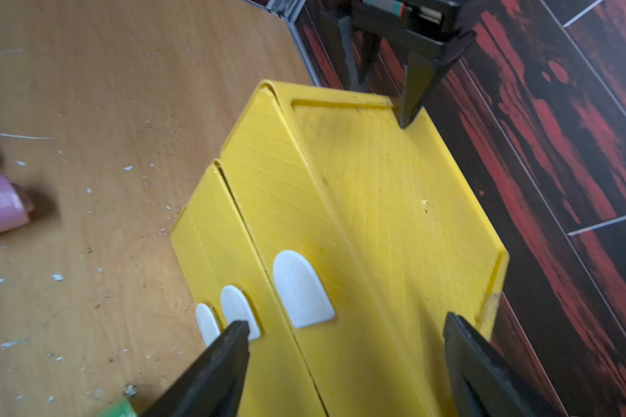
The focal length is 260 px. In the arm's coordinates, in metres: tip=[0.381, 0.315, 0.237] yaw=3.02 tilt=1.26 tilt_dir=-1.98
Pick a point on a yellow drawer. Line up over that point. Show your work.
Yellow drawer: pixel (212, 244)
Spot straight below the gripper: (174, 374)
Gap right in the image ~ -0.027 m (as if seen from straight overhead; perspective puts the point's pixel right of the landing spot)
Gap up in the image ~ 0.069 m
Image right, in the arm's axes = (cos(yaw), sin(yaw)) = (cos(3.02), sin(3.02)) = (-0.993, 0.121)
Image up, in the arm's axes = (-sin(yaw), cos(yaw)) = (-0.121, -0.993)
Move = gap right * image right + gap up * image up = -0.027 * (-0.993, 0.121) + 0.069 * (-0.121, -0.993) = (0.018, -0.072) m
Target = tip + move = (0.381, 0.315) + (0.018, -0.072) = (0.399, 0.243) m
Length of the move = sqrt(0.018**2 + (-0.072)**2) = 0.074 m
Lined up to begin with (within 0.02 m)? 0.074 >= 0.02, so no
